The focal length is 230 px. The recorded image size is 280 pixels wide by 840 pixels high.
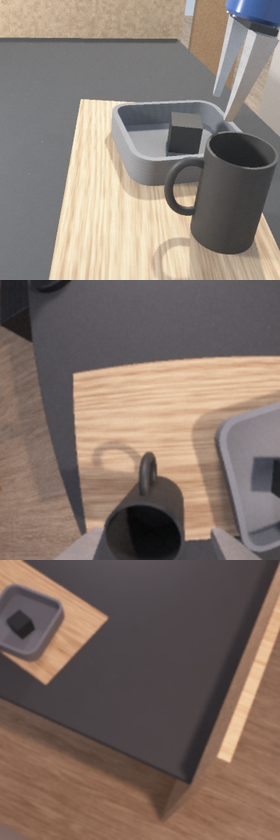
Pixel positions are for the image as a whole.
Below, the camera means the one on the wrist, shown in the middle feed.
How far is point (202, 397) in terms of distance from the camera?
0.921 ft

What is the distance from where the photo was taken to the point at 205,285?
288 millimetres

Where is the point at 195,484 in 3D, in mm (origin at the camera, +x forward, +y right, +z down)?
(277, 72, 83)

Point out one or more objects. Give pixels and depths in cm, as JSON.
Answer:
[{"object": "mug", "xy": [147, 526], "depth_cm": 27.5}]

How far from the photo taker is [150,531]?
26.1 cm

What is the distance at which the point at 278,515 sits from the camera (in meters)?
0.250

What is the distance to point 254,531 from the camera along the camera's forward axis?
255 mm

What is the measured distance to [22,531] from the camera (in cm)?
137.2

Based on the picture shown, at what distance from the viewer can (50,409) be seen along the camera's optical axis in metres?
0.320

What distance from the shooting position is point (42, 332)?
331 millimetres

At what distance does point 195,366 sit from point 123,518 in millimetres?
209

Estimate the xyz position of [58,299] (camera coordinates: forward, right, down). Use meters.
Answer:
(0.329, -0.137, -0.204)

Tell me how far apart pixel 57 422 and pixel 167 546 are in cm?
22.4
